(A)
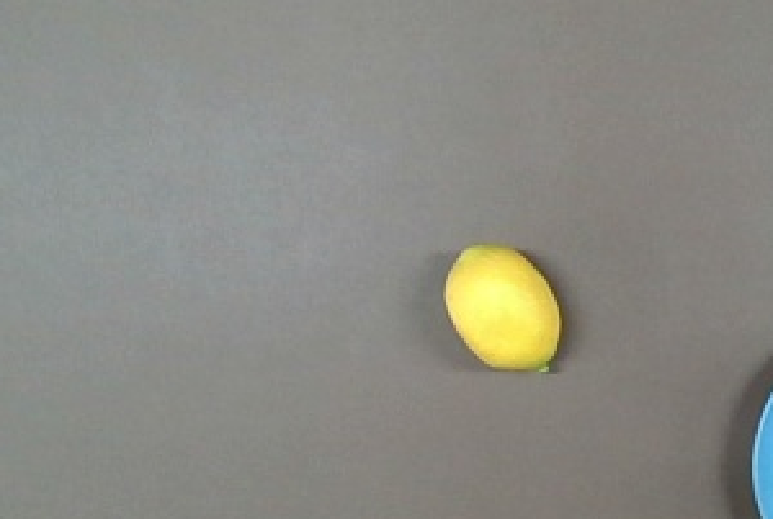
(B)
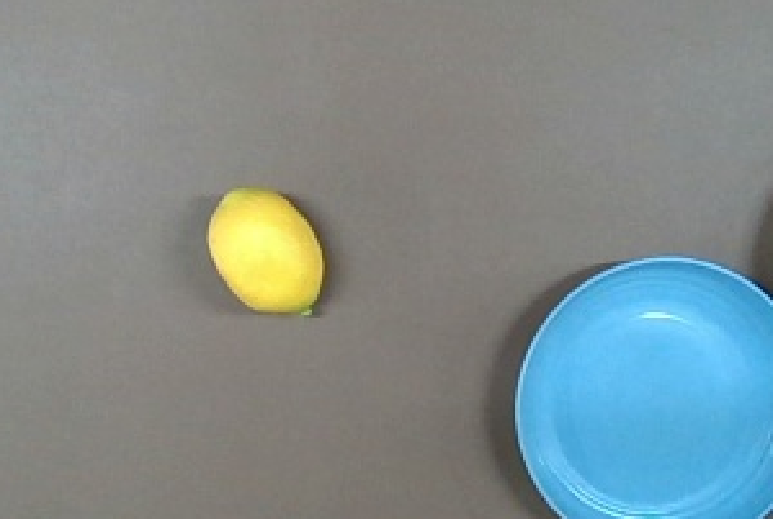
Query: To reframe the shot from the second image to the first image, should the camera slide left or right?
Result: left
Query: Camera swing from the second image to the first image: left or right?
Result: left
